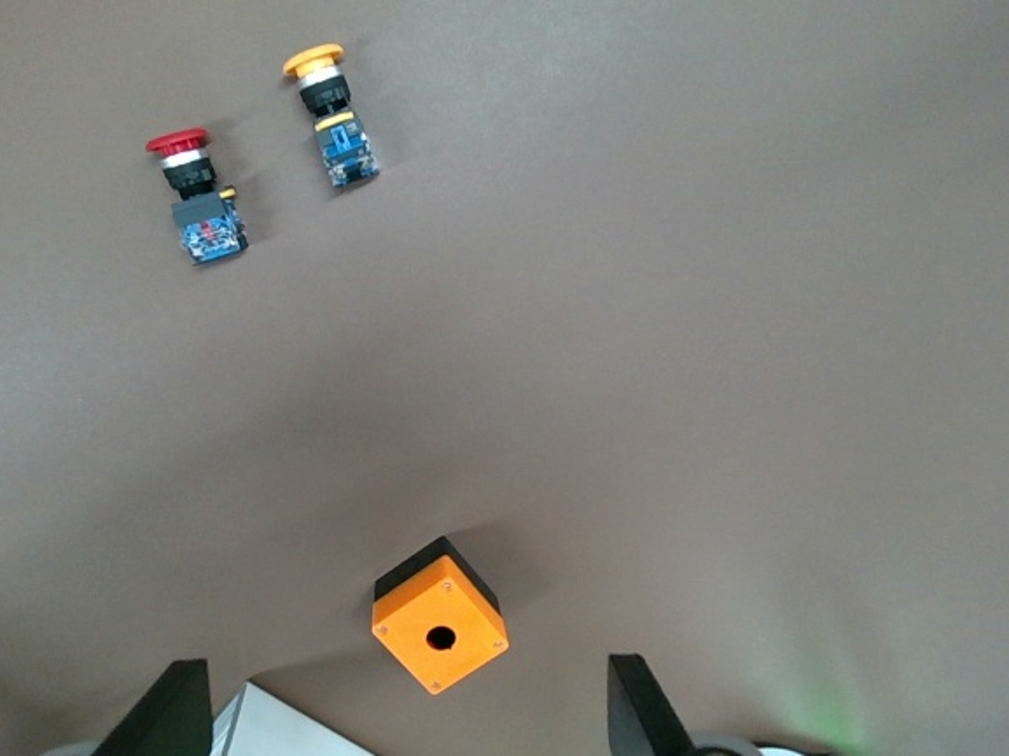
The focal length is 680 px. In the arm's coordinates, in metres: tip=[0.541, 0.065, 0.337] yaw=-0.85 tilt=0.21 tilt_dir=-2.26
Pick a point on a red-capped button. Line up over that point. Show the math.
Red-capped button: pixel (182, 140)
Spot straight below the gripper: (416, 356)
Gap right in the image ≈ -0.137 m
Gap up in the image ≈ 0.144 m
Image right, in the arm's axes = (cos(yaw), sin(yaw)) = (cos(-0.85), sin(-0.85)) = (0.660, -0.751)
Image up, in the arm's axes = (-sin(yaw), cos(yaw)) = (0.751, 0.660)
Move = gap right × image right + gap up × image up = -0.137 × (0.660, -0.751) + 0.144 × (0.751, 0.660) = (0.018, 0.198) m
Goal = tip + move = (0.541, 0.065) + (0.018, 0.198) = (0.559, 0.263) m
Length of the move = √(0.018² + 0.198²) = 0.199 m
Lined up before the move (within 0.02 m)? 0.199 ≥ 0.02, so no
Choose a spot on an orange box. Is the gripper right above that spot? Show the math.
Orange box: pixel (436, 613)
Spot straight below the gripper: (416, 356)
Gap right in the image ≈ 0.009 m
Gap up in the image ≈ -0.174 m
Image right, in the arm's axes = (cos(yaw), sin(yaw)) = (cos(-0.85), sin(-0.85)) = (0.660, -0.751)
Image up, in the arm's axes = (-sin(yaw), cos(yaw)) = (0.751, 0.660)
Move = gap right × image right + gap up × image up = 0.009 × (0.660, -0.751) + (-0.174) × (0.751, 0.660) = (-0.125, -0.122) m
Goal = tip + move = (0.541, 0.065) + (-0.125, -0.122) = (0.416, -0.057) m
Length of the move = √((-0.125)² + (-0.122)²) = 0.175 m
Lined up (within 0.02 m)? 0.175 ≥ 0.02, so no
